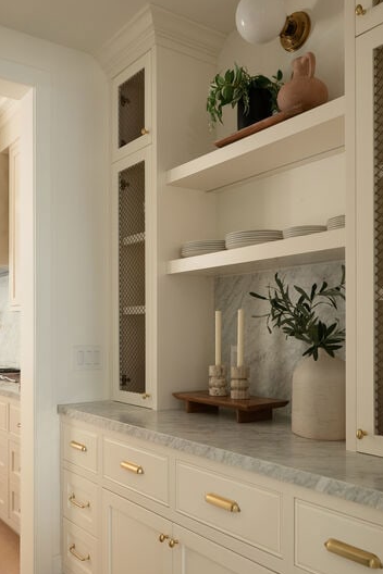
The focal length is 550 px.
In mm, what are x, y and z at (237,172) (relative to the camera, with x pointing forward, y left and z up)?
(2322, -190, 474)

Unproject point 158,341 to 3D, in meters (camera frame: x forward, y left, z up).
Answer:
(2.41, 0.15, -0.24)

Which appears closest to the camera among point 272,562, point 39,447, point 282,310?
point 272,562

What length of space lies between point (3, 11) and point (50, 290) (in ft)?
3.91

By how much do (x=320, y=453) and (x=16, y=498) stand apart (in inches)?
81.5

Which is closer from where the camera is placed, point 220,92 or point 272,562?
point 272,562

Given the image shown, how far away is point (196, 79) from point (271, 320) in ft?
3.85

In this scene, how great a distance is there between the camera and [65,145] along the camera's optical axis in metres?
2.62

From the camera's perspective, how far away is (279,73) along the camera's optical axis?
7.25 ft

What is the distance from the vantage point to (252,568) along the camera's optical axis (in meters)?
1.46

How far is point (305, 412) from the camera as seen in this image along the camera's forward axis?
1781 millimetres

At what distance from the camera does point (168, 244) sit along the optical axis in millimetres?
2459

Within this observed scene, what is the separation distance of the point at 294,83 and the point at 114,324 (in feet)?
4.41

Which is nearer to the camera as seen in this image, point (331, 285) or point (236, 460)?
point (236, 460)

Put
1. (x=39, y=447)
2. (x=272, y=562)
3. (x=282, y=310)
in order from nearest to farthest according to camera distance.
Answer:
(x=272, y=562)
(x=282, y=310)
(x=39, y=447)

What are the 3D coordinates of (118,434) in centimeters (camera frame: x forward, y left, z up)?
(206, 28, -56)

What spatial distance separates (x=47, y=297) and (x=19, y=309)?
1.38 metres

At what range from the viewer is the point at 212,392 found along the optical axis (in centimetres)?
227

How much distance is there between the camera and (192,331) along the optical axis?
254cm

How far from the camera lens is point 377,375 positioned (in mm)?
1556

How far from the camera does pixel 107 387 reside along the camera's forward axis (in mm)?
2651

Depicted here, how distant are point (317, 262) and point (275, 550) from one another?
3.56ft
